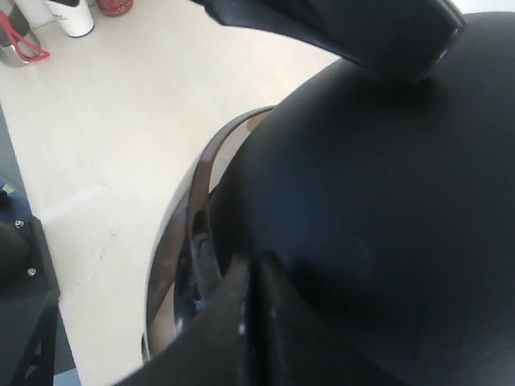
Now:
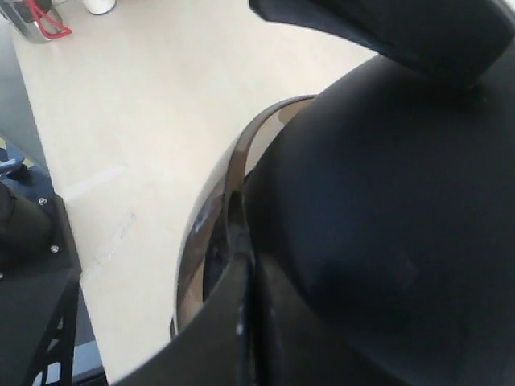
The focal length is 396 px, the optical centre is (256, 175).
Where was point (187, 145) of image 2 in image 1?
[167, 162]
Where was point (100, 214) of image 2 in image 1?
[78, 235]
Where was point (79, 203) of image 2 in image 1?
[57, 224]
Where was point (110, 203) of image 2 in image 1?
[89, 224]
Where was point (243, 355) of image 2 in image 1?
on the gripper
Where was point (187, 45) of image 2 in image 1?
[165, 64]
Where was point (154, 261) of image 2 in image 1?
[135, 281]
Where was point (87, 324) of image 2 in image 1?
[66, 350]
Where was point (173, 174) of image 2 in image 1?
[153, 192]
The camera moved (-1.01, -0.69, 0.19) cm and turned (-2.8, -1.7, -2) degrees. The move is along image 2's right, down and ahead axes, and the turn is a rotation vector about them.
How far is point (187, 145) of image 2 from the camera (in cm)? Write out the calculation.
In image 1: (167, 162)
Lens distortion: small
Corrected for the turn = (167, 162) rotated by (2.8, 1.7, 2) degrees = (180, 140)
Disparity in x = 180 - 187 = -7 px, too small to triangulate
Estimated depth: about 56.0 cm
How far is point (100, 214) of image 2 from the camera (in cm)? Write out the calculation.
In image 1: (78, 235)
Lens distortion: small
Corrected for the turn = (78, 235) rotated by (2.8, 1.7, 2) degrees = (91, 209)
Disparity in x = 91 - 100 = -9 px, too small to triangulate
Estimated depth: about 52.1 cm
